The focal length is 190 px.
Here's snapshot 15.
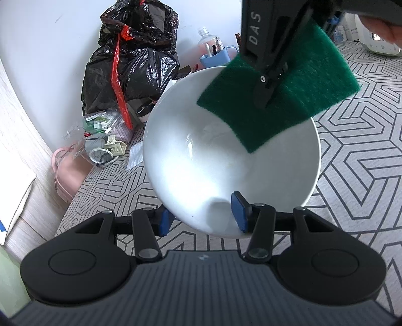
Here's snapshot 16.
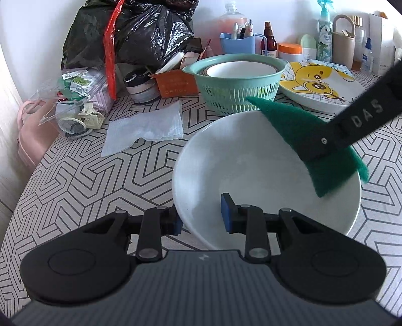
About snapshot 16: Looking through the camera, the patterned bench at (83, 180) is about 25 centimetres away.
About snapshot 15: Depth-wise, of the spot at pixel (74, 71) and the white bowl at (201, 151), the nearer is the white bowl at (201, 151).
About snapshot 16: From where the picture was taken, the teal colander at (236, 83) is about 21 centimetres away.
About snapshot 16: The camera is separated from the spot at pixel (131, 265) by 5 centimetres.
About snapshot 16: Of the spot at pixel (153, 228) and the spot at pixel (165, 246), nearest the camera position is the spot at pixel (153, 228).
